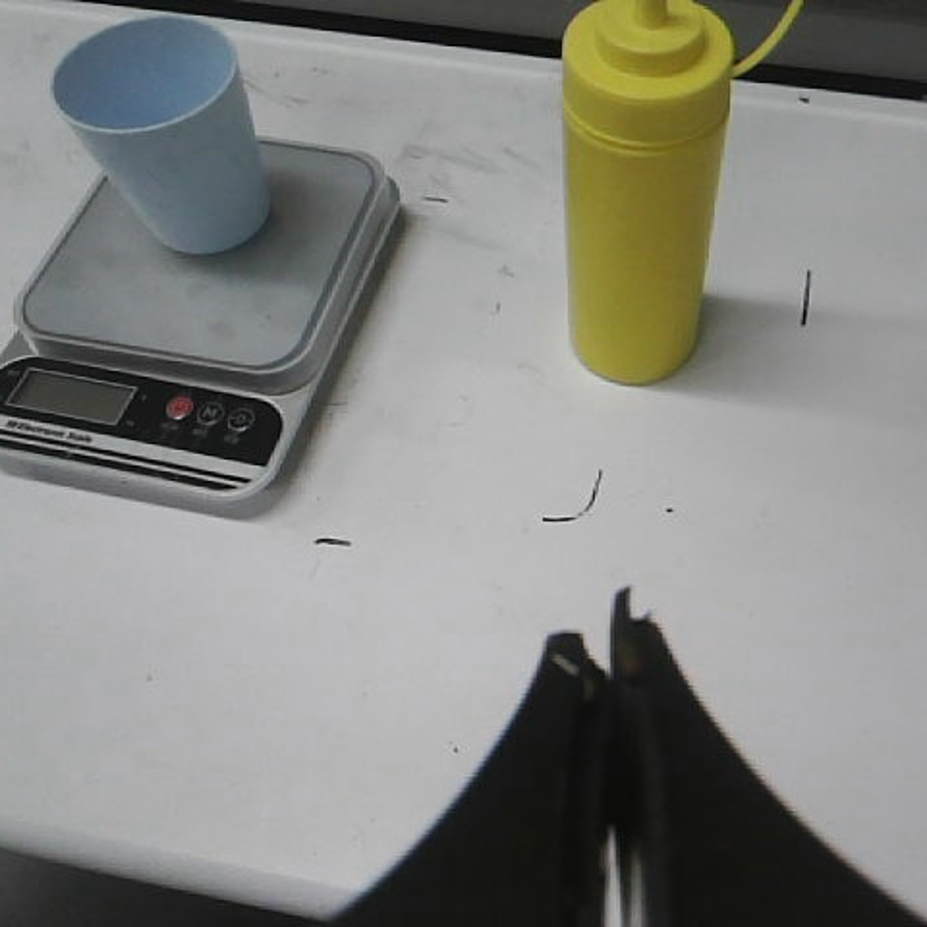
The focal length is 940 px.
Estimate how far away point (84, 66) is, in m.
0.403
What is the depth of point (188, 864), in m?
0.339
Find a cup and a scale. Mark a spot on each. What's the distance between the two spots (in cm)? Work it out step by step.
Cup: pixel (151, 95), depth ≈ 42.3 cm
Scale: pixel (159, 375), depth ≈ 43.4 cm
Offset across the image ≈ 12.3 cm
Depth offset = 43.4 - 42.3 = 1.1 cm
Distance = √(offset across the image² + depth offset²) = √(12.3² + 1.1²) = 12.3 cm
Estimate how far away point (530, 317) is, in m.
0.476
